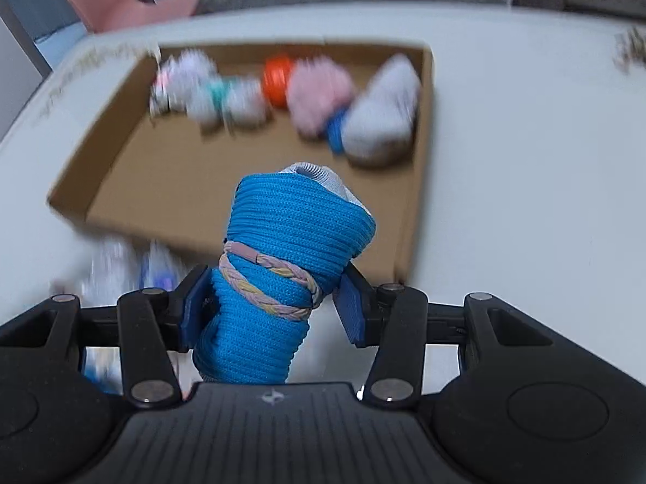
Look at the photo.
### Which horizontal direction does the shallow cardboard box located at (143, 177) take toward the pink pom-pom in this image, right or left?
right

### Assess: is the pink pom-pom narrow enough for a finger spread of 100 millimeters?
Yes

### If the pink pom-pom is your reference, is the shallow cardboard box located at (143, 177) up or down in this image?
down

